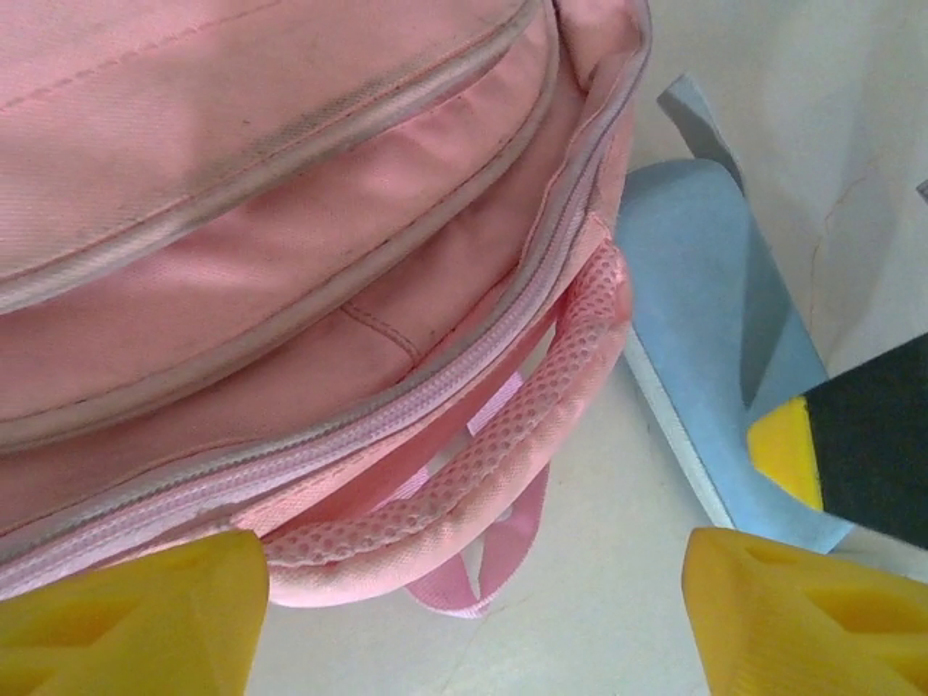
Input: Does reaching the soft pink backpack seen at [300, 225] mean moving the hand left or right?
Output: Left.
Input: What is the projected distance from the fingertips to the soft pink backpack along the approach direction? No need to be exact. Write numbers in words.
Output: Sixty-one millimetres.
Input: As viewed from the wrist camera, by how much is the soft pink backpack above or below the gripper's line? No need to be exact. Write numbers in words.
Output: Up forty millimetres.
